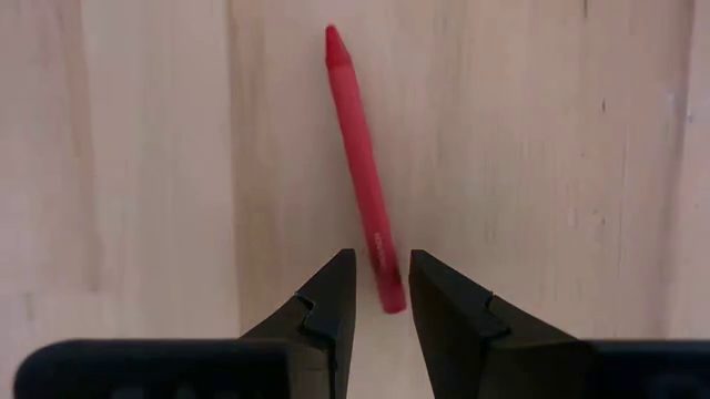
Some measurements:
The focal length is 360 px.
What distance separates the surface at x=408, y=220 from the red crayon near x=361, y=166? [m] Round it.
0.02 m
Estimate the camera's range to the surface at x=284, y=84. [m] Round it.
0.11 m
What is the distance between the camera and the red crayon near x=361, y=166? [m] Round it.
0.10 m
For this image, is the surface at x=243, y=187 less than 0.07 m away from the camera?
no
